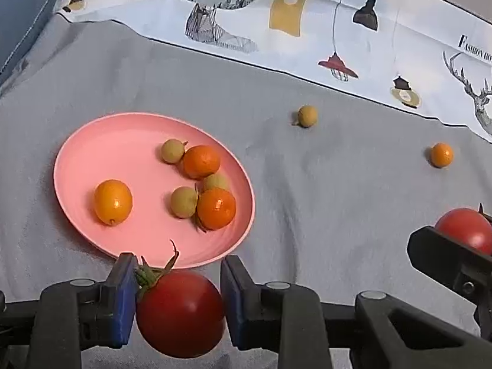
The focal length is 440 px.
Is the small orange fruit at (112, 196) too wide to go between the gripper's fingers at their full opening of 80 mm?
Answer:
no
Across the image, toward the red tomato at (467, 226), which way does the yellow-green fruit at (185, 196) need to go? Left or right?
Answer:
right
Relative to the yellow-green fruit at (185, 196), is the red tomato at (467, 226) farther from or closer to the camera?
Answer:
closer
Getting the red tomato at (467, 226) to the pink plate at (119, 145) means moving it which way on screen, right or left?
Answer:
left
Tell me whether the small orange fruit at (112, 196) has to head closer to the camera or farther from the camera to reach the red tomato at (467, 226).
Answer:
closer
To get the red tomato at (467, 226) over to the pink plate at (119, 145), would it have to move closer to the camera or farther from the camera?
Answer:
farther
Against the red tomato at (467, 226), is the small orange fruit at (112, 196) positioned right or left in this shot?
Answer:
left
To head to the pink plate at (119, 145), should the red tomato at (467, 226) move down or up in the image?
Answer:
up
